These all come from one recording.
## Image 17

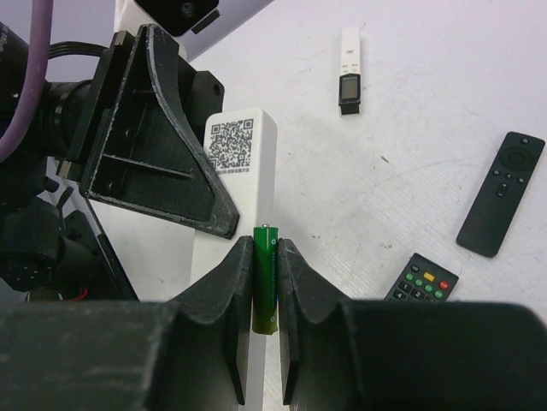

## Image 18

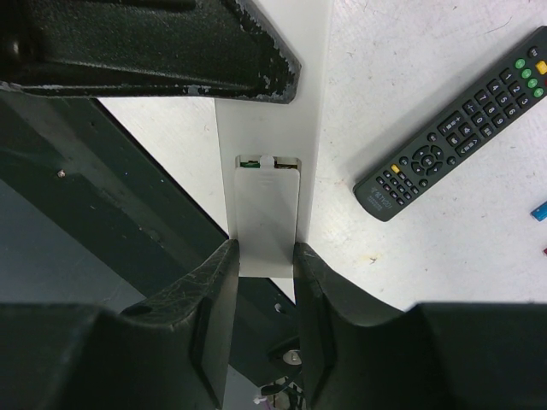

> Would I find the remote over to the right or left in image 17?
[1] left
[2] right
2
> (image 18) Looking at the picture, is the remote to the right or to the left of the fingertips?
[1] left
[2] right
2
